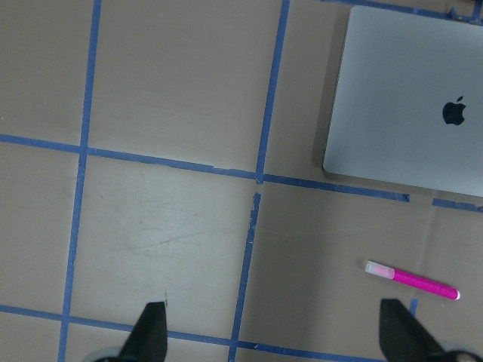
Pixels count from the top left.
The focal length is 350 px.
Question: How far are the gripper fingertips from the pen at (398, 275)? Spell it out.
Answer: Fifteen inches

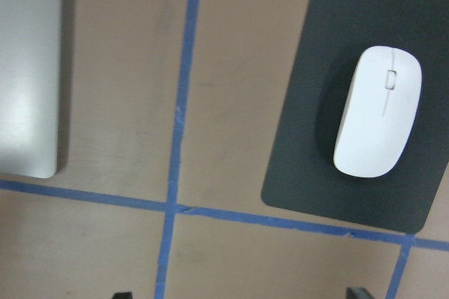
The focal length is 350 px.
Question: How far are the gripper fingertips from the mouse at (384, 92)? Spell it out.
Answer: Nine inches

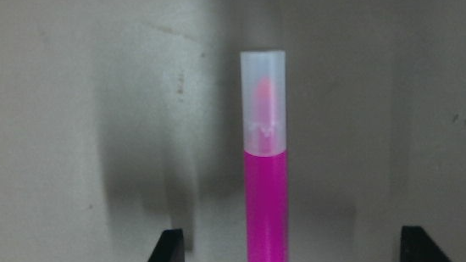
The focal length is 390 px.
Question: How far are the gripper fingertips from the pen at (262, 67)? Spell it out.
Answer: Three inches

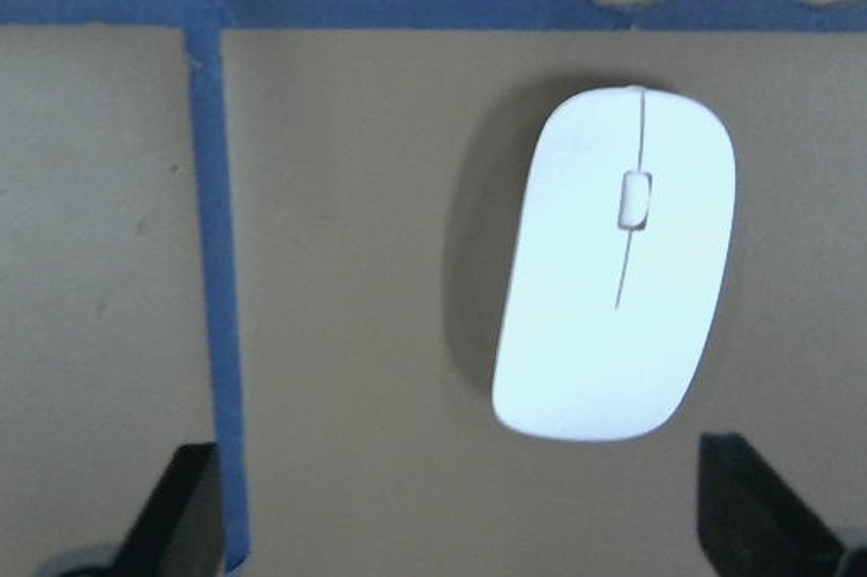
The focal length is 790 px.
Question: How far are the gripper fingertips from the mouse at (627, 210)? Spell it out.
Answer: Three inches

